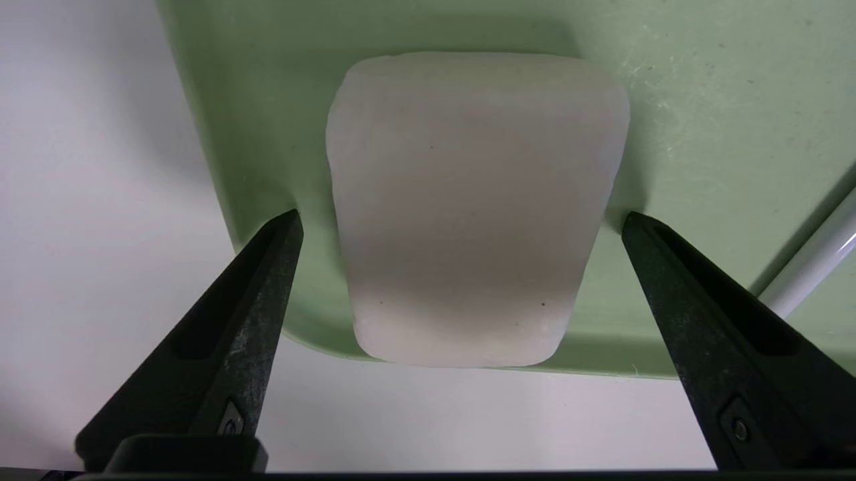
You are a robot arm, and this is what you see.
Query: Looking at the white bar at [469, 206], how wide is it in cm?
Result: Maybe 5.8 cm.
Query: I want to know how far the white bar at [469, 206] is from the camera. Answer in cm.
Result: It's about 9.2 cm away.
